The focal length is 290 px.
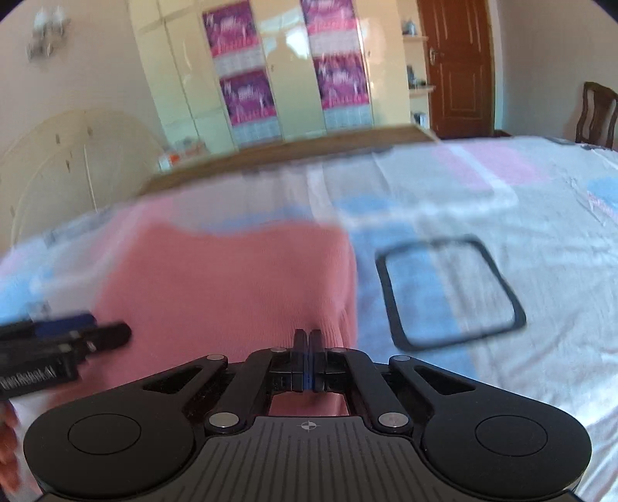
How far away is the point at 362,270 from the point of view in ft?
0.774

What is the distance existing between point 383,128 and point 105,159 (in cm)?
177.4

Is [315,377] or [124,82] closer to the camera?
[315,377]

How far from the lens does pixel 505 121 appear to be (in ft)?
7.620

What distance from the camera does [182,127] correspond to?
6.822 ft

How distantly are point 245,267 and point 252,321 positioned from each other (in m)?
0.045

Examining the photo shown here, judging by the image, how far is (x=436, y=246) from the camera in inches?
9.33

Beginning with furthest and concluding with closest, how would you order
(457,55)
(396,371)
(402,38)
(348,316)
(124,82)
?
1. (457,55)
2. (402,38)
3. (124,82)
4. (348,316)
5. (396,371)

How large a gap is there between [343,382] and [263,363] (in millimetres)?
29

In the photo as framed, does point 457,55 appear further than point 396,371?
Yes

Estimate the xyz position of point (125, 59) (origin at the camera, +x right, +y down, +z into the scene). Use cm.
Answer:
(-141.1, -159.3, 141.4)

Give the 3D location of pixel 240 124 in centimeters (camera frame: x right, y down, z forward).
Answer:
(-57.6, -117.1, 211.3)

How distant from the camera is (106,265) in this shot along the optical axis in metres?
0.339

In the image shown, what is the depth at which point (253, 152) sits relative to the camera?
1723 millimetres

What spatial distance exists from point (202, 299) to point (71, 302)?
281 mm

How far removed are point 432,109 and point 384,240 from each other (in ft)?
9.500

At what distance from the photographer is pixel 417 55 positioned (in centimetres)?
199.1

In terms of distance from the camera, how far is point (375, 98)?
78.68 inches

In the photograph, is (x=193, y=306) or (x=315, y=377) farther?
(x=193, y=306)

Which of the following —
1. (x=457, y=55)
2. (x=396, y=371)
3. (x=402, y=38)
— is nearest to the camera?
(x=396, y=371)

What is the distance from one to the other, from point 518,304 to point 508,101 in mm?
3303

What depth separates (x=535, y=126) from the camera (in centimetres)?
184.8

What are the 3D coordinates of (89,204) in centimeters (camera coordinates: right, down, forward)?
(-121.0, -34.5, 120.8)
